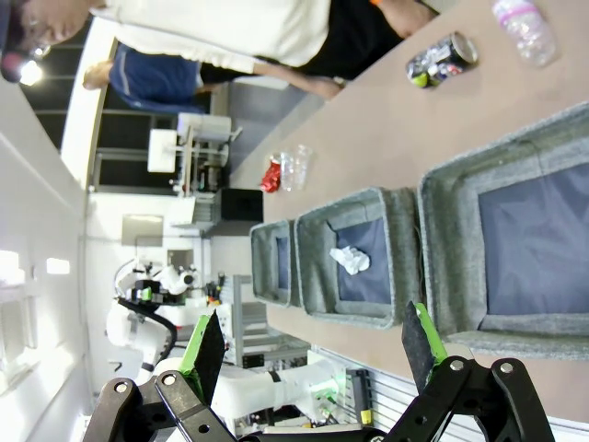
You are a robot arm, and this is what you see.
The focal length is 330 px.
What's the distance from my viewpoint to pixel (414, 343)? 123 millimetres
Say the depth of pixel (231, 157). 5435 millimetres
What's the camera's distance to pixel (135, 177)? 5513 millimetres
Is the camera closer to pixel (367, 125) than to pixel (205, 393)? nope
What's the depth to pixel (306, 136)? 892 millimetres
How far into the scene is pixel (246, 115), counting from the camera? 4796 millimetres
